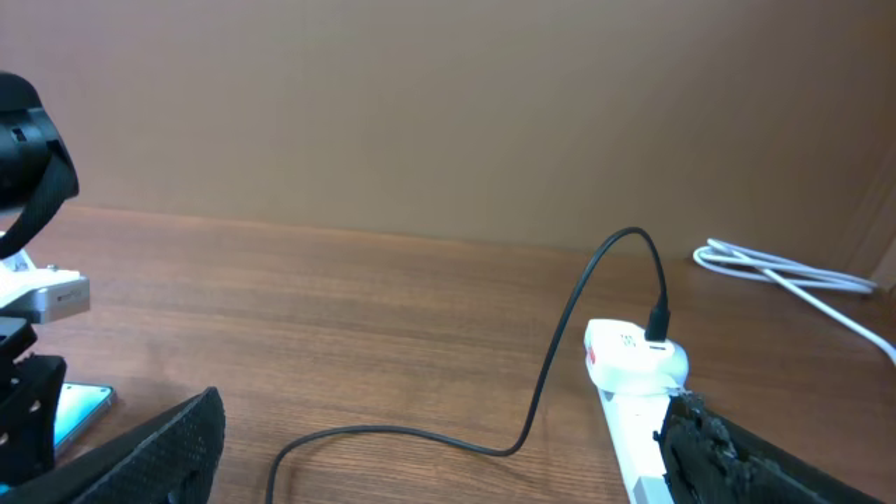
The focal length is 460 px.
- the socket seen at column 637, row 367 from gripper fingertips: 279 mm.
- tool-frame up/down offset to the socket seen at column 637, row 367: Down 143 mm.
